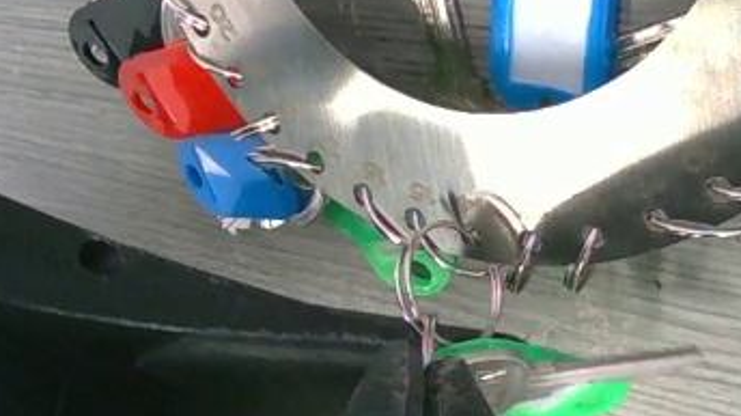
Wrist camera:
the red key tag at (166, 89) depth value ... 7.8 inches
